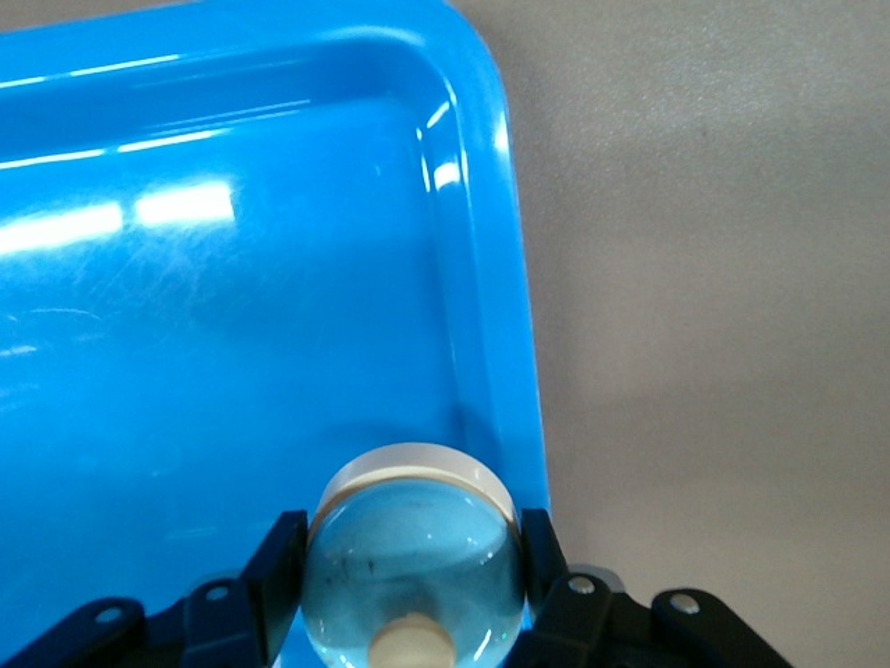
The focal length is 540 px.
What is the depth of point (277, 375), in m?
0.189
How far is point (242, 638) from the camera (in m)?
0.091
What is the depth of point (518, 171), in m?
0.175
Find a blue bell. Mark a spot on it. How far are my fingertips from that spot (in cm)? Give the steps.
Where the fingertips would meet: pixel (412, 532), depth ≈ 16.4 cm
Blue bell: pixel (413, 578), depth ≈ 12.5 cm
Forward = object depth - fingertip depth = 12.5 - 16.4 = -3.9 cm
Right of the fingertips ≈ 0.3 cm
Down from the fingertips ≈ -0.4 cm
Straight-line distance = √(forward² + right² + down²) = √((-3.9)² + 0.3² + (-0.4)²) = 3.9 cm
